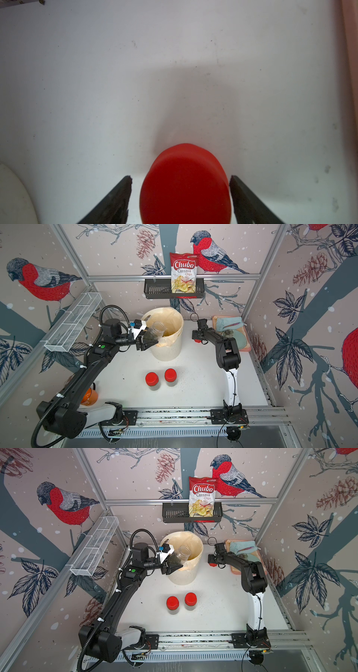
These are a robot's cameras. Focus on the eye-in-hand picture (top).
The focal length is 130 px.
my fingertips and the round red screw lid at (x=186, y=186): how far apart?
0.3 in
